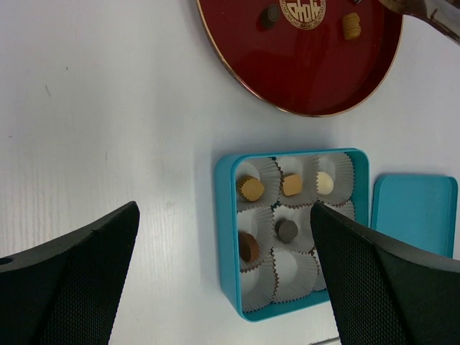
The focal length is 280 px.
Query: Wedging a spacer between the gold round emblem at pixel x=304, y=14 and the lid at pixel x=414, y=206, should it be placed just left or right of the gold round emblem at pixel x=304, y=14 in the image?
Result: right
Query: Does moving the lid at pixel x=414, y=206 leftward, as the camera sees it, eat into the gap between it and the gold round emblem at pixel x=304, y=14?
Result: yes
Query: If you spun the picture half a turn, which of the gold round emblem at pixel x=304, y=14 or the lid at pixel x=414, y=206 would sit lower in the frame?
Result: the gold round emblem
